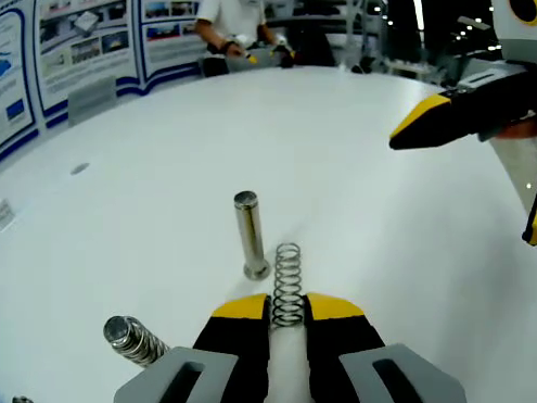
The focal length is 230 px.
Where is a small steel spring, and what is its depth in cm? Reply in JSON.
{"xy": [286, 281], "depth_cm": 13.0}
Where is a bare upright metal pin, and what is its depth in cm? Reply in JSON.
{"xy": [246, 235], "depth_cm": 11.5}
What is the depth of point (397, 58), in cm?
374.2
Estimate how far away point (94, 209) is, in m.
0.189
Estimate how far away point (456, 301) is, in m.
0.103
